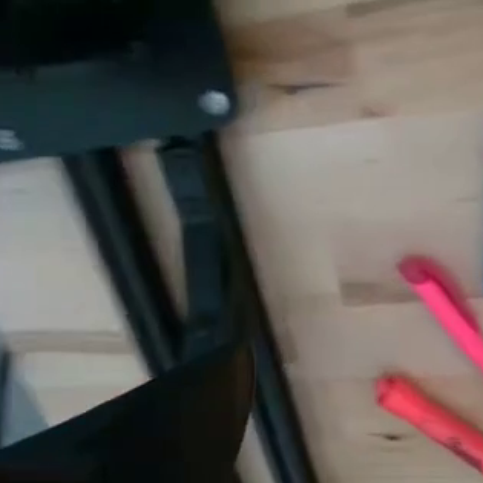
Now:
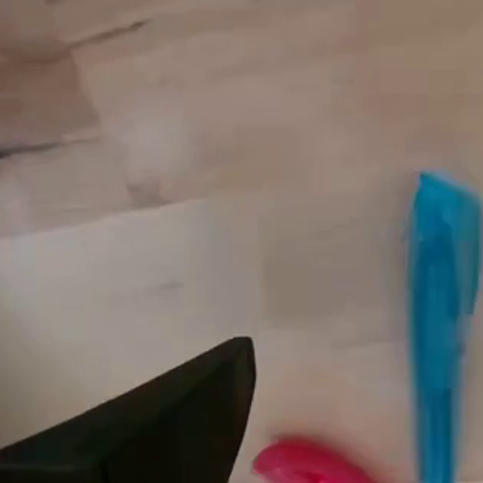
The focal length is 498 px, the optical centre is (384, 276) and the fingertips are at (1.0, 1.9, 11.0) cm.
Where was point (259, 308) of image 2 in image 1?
[411, 177]
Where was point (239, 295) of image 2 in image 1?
[402, 169]
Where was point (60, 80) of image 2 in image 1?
[342, 54]
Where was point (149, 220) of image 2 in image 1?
[369, 125]
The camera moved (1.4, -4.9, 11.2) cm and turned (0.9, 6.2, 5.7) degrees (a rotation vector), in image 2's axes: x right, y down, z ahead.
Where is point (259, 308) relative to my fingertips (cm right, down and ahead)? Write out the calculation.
Match in image 1: (411, 177)
Lens distortion: small
Without the rotation = (411, 177) rotated by (-0.9, -6.2, -5.7) degrees = (348, 185)
Parallax in y = 185 - 308 = -123 px
Pixels from centre = 185 - 276 = -91 px
Depth = (focal length × move down - pixels from centre × move ahead) / parallax = (498 × (-4.9) - (-91) × 11.2) / (-123) = (-2440.2 - (-1019.2)) / (-123) = -1421 / (-123) = 11.6 cm
Right of the camera = (x - centre x) × depth / focal length = (259 - 384) × 11.6 / 498 = -2.9 cm
Down from the camera = (y - centre y) × depth / focal length = (308 - 276) × 11.6 / 498 = 0.7 cm
Offset = (right, down, depth) - fingertips = (-2.9, 0.7, 11.6) - (1.0, 1.9, 11.0) = (-3.9, -1.2, 0.6) cm
Would closing now pinch that exact spot? maybe
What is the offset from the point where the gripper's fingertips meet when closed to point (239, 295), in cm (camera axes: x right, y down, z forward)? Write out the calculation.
Match in image 1: (402, 169)
Lens distortion: small
Without the rotation = (402, 169) rotated by (-0.9, -6.2, -5.7) degrees = (338, 178)
Parallax in y = 178 - 295 = -117 px
Pixels from centre = 178 - 276 = -98 px
Depth = (focal length × move down - pixels from centre × move ahead) / parallax = (498 × (-4.9) - (-98) × 11.2) / (-117) = (-2440.2 - (-1097.6)) / (-117) = -1342.6 / (-117) = 11.5 cm
Right of the camera = (x - centre x) × depth / focal length = (239 - 384) × 11.5 / 498 = -3.3 cm
Down from the camera = (y - centre y) × depth / focal length = (295 - 276) × 11.5 / 498 = 0.4 cm
Offset = (right, down, depth) - fingertips = (-3.3, 0.4, 11.5) - (1.0, 1.9, 11.0) = (-4.3, -1.5, 0.5) cm
Would closing now pinch that exact spot? maybe
